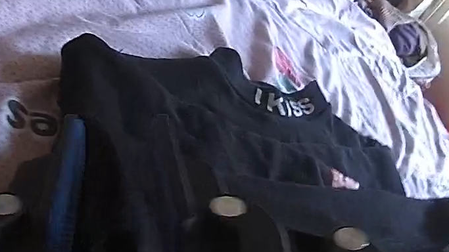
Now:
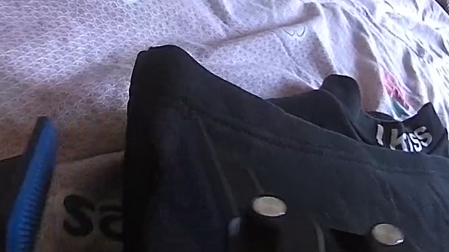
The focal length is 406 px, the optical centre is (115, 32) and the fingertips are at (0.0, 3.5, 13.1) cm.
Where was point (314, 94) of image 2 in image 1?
[199, 59]
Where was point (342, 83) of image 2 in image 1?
[224, 52]
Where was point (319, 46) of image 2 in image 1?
[215, 26]
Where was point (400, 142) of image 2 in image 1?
[276, 104]
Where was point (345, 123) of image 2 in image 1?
[225, 83]
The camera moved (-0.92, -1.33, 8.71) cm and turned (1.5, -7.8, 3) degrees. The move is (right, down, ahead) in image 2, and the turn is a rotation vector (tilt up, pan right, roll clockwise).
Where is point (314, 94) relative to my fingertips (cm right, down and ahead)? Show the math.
In image 1: (199, 59)
Lens distortion: too large to triangulate
Depth by eye ≈ 22.5 cm
Right of the camera ≈ 12.2 cm
Down from the camera ≈ 3.8 cm
Offset = (right, down, depth) - fingertips = (12.2, 3.8, 22.5) - (0.0, 3.5, 13.1) = (12.2, 0.3, 9.4) cm
If I closed now, would that point be between the fingertips? no
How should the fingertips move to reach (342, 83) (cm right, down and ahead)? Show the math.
In image 1: (224, 52)
Lens distortion: too large to triangulate
Depth by eye ≈ 23.9 cm
Right of the camera ≈ 15.1 cm
Down from the camera ≈ 3.4 cm
Offset = (right, down, depth) - fingertips = (15.1, 3.4, 23.9) - (0.0, 3.5, 13.1) = (15.1, -0.1, 10.8) cm
If I closed now, would that point be between the fingertips? no
